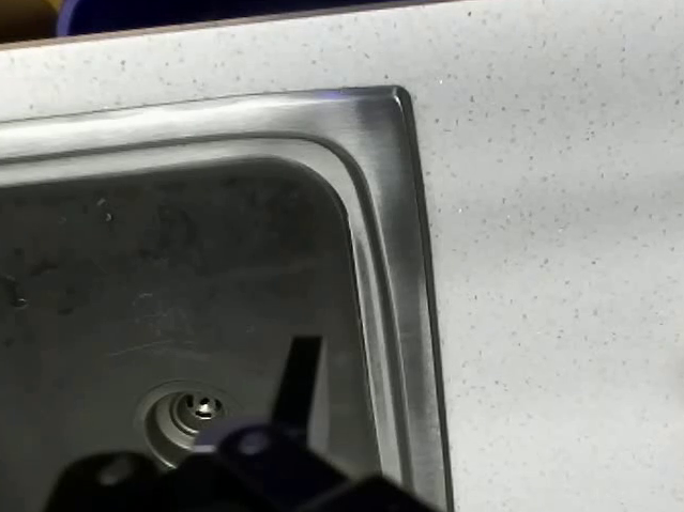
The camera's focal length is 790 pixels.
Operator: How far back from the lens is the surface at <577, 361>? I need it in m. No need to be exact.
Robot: 0.53 m
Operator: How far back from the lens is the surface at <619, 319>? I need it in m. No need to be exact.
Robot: 0.51 m
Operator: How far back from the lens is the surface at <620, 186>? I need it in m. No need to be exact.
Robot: 0.48 m
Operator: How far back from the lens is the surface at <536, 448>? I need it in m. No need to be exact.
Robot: 0.55 m
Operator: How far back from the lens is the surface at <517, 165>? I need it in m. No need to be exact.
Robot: 0.48 m
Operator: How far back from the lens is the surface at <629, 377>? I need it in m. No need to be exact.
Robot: 0.53 m
